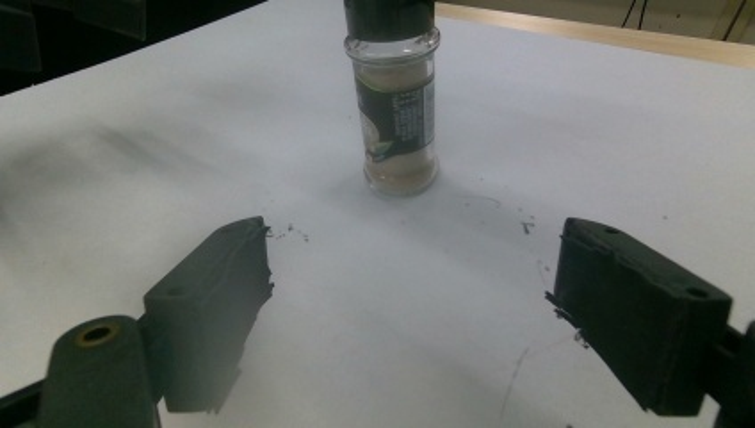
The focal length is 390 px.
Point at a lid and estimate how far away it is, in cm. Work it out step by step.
Pixel: (381, 20)
Edges: (348, 20), (433, 20)
Apparent size = 433 - 348 = 85 px
Real size: about 3.5 cm
Depth = focal length * real size / apparent size = 390 * 3.5 / 85 = 16.1 cm
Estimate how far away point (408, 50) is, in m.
0.157
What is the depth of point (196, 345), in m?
0.062
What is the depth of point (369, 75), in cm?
16.6
